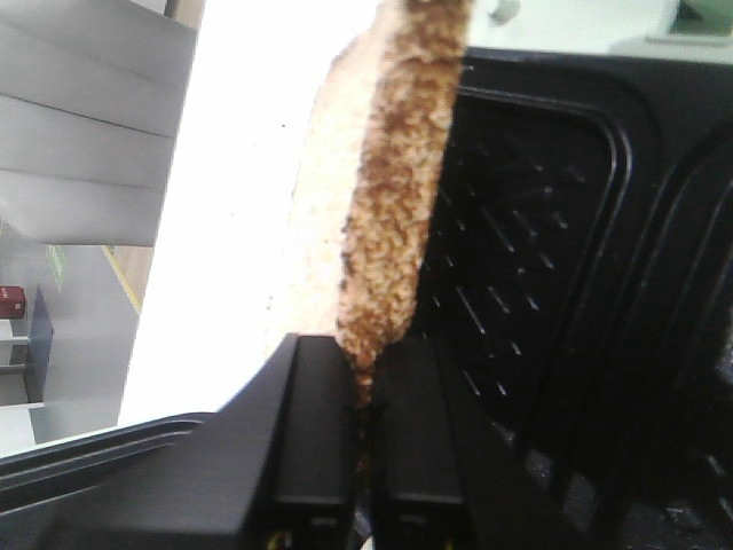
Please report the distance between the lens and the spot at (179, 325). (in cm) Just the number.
51.0
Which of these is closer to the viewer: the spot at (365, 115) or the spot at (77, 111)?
spot at (365, 115)
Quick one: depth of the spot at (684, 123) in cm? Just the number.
13.0
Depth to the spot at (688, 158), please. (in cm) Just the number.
12.9
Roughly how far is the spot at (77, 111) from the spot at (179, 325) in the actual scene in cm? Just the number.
82.1
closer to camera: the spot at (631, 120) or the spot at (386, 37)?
spot at (386, 37)
